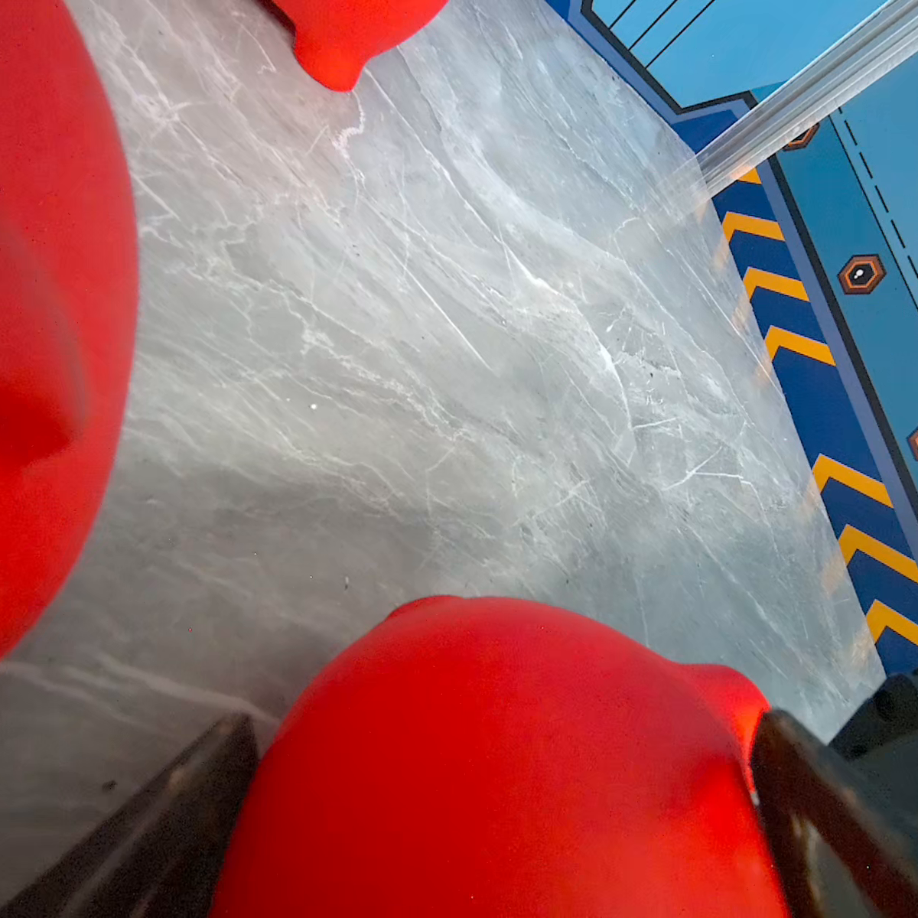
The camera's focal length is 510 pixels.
**Question:** What depth would a depth sensor at the camera report for the red piggy bank at 501,766?
[1] 4 cm
[2] 12 cm
[3] 7 cm
[4] 3 cm
**Answer:** 3

